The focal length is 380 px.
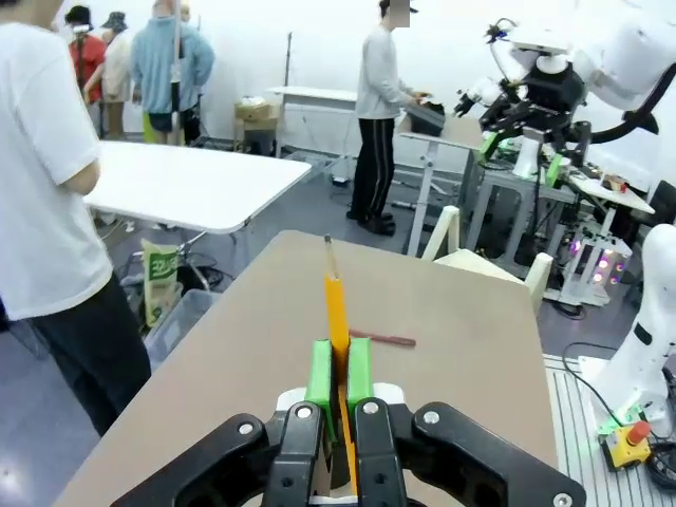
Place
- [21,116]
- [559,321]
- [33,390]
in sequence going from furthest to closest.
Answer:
[559,321] → [33,390] → [21,116]

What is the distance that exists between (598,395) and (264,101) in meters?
3.789

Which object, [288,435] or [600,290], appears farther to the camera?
[600,290]

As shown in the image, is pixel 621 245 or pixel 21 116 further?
pixel 621 245

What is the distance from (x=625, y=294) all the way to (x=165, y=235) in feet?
12.378

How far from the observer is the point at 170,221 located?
0.922 m

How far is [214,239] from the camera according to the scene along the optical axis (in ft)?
9.030

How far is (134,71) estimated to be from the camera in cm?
220.7

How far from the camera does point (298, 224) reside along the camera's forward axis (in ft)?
9.794

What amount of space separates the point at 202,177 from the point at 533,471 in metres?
1.262

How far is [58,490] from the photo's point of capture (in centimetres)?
101.3

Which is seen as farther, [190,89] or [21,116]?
[190,89]

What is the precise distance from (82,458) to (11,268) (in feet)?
3.419

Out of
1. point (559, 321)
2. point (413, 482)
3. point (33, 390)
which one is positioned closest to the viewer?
point (413, 482)

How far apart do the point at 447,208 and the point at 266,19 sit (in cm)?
357.0

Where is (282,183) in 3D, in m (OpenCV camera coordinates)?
(-0.181, -0.247, 1.190)

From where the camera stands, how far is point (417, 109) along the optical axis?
2237 millimetres

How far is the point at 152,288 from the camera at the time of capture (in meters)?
1.827

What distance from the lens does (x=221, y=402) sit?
48.9 centimetres

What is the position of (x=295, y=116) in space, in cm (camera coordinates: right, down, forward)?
(-47.3, -154.0, 388.1)

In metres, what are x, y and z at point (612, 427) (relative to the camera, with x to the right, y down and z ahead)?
(0.572, 0.349, 0.606)

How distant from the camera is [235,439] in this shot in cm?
9.5

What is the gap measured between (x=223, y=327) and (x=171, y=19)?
2325mm
